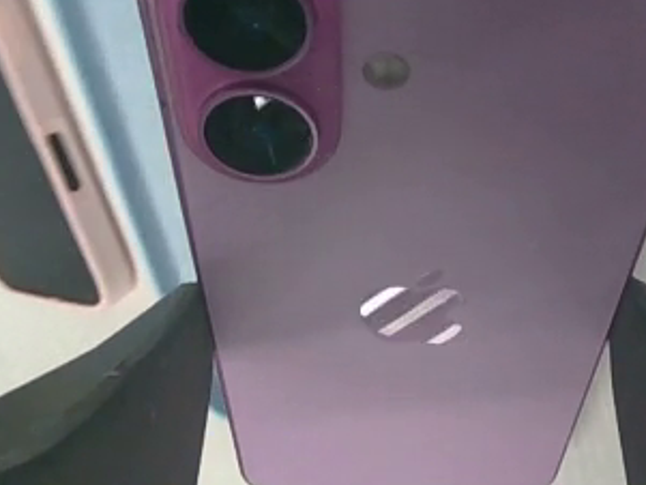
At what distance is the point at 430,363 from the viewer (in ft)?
0.49

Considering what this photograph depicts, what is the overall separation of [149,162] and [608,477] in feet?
0.50

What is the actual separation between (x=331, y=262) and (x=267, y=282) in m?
0.01

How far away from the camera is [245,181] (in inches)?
4.76

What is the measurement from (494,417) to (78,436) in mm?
94

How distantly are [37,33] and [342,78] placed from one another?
171mm

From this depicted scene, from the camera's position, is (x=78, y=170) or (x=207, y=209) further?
(x=78, y=170)

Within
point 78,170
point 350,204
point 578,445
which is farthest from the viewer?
point 78,170

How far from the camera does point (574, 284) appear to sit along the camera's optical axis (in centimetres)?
13.1

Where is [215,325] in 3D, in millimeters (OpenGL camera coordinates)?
(-18, -14, -146)

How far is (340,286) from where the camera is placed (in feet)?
0.45

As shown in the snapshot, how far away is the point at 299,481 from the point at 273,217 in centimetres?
8.2

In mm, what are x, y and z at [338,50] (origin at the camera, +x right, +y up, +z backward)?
(2, 24, -102)

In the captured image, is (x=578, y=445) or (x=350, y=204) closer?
(x=350, y=204)

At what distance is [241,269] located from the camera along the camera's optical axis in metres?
0.14

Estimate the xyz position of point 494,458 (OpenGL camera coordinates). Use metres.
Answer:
(0.036, -0.045, -0.176)

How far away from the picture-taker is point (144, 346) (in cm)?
11.5

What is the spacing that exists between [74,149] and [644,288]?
7.32 inches

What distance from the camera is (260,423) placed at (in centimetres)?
17.0

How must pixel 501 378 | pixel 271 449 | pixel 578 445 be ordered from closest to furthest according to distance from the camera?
pixel 501 378, pixel 271 449, pixel 578 445

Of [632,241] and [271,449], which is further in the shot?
[271,449]

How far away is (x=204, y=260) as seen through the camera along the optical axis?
0.439ft

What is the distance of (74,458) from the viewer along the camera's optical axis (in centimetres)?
9.0
